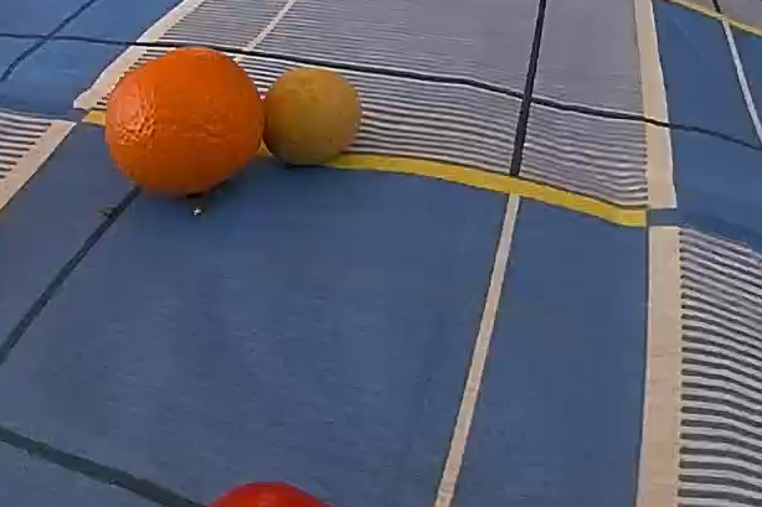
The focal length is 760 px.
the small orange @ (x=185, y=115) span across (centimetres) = 4
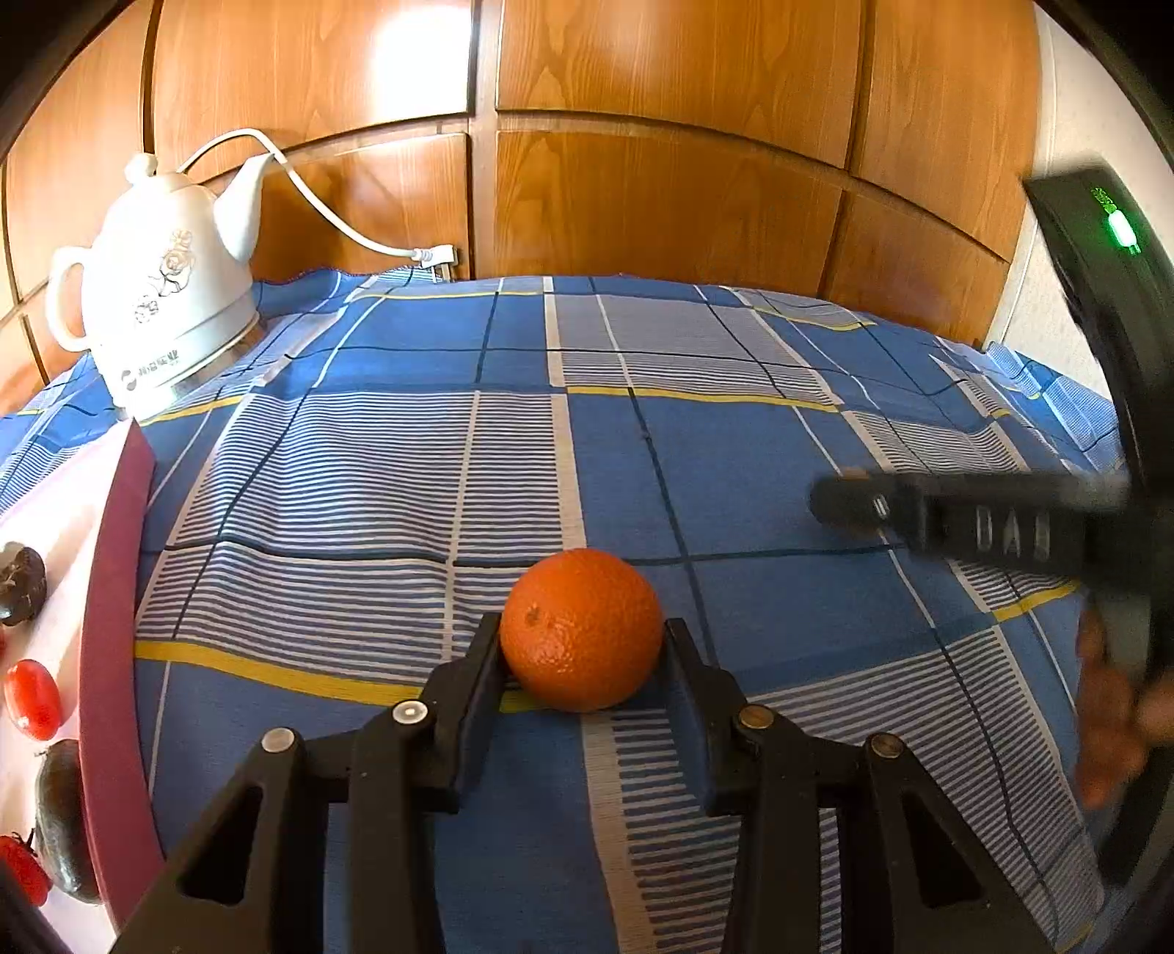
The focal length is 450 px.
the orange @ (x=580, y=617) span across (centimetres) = 4
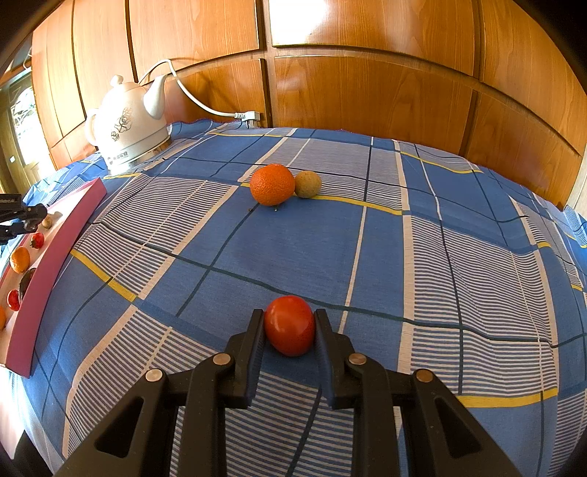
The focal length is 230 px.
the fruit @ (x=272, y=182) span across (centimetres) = 4
